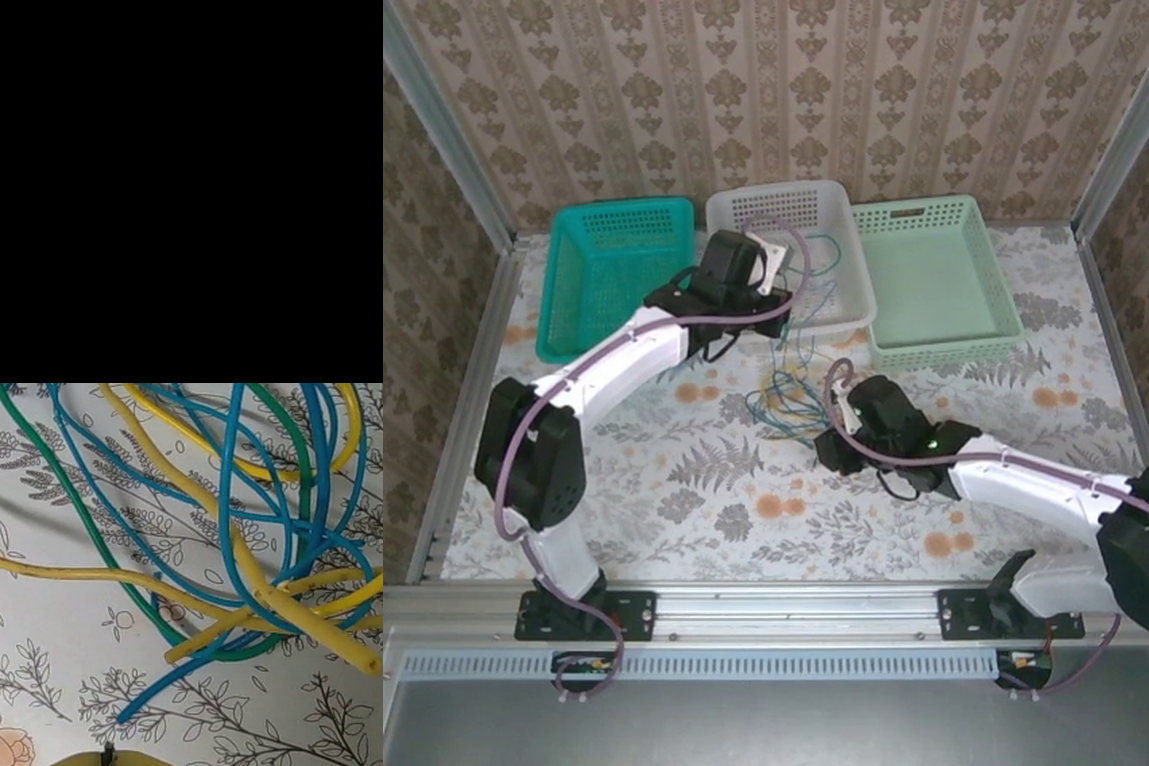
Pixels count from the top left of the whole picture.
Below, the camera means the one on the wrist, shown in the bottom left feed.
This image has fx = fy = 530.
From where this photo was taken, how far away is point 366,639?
Its depth is about 0.156 meters.
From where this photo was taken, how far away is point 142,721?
Its depth is about 0.159 meters.
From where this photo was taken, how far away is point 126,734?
Its depth is about 0.159 meters.
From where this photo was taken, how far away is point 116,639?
Its depth is about 0.165 meters.
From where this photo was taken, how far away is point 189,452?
Its depth is about 0.173 meters.
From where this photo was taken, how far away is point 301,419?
Its depth is about 0.170 meters.
